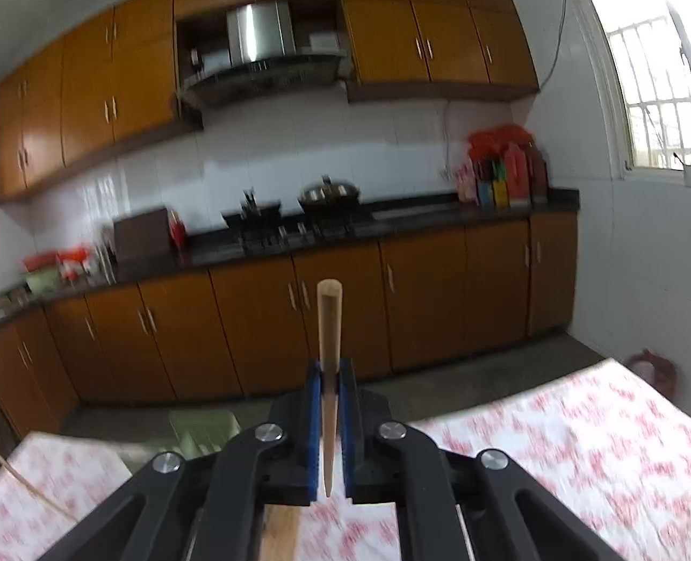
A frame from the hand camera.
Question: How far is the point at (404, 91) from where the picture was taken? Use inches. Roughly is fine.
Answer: That's 63 inches.

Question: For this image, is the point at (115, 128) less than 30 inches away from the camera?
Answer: no

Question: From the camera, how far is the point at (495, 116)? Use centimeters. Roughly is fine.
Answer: The depth is 186 centimeters.

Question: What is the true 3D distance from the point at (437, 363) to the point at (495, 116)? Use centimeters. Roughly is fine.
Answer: approx 164 centimeters

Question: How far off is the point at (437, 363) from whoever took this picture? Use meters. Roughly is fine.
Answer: I'd estimate 1.71 meters.

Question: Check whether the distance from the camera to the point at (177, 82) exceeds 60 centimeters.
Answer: yes

